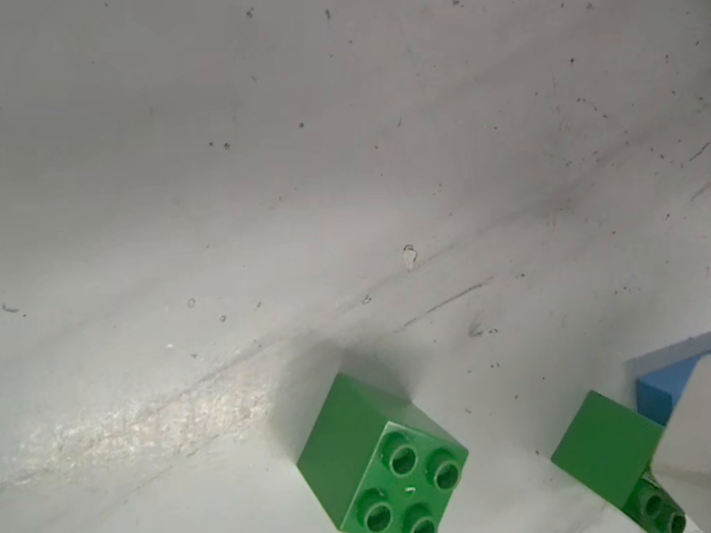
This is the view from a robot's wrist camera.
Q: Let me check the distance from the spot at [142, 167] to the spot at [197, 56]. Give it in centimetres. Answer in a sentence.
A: The segment joining the spot at [142, 167] and the spot at [197, 56] has a length of 3.3 centimeters.
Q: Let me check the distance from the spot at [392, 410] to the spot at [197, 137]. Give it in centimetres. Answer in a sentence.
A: The segment joining the spot at [392, 410] and the spot at [197, 137] has a length of 9.5 centimeters.
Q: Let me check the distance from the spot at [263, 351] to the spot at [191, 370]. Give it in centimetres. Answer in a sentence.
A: The segment joining the spot at [263, 351] and the spot at [191, 370] has a length of 2.2 centimeters.
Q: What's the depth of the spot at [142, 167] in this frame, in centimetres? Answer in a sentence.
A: The camera sees the spot at [142, 167] at a depth of 18.6 centimeters.
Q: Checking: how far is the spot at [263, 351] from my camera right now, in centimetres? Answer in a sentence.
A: By my estimate, the spot at [263, 351] is 21.2 centimeters from the camera.
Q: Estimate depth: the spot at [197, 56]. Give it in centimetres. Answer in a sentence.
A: By my estimate, the spot at [197, 56] is 18.6 centimeters from the camera.
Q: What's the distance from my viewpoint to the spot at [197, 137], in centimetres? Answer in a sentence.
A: The spot at [197, 137] sits 19.0 centimeters from the camera.
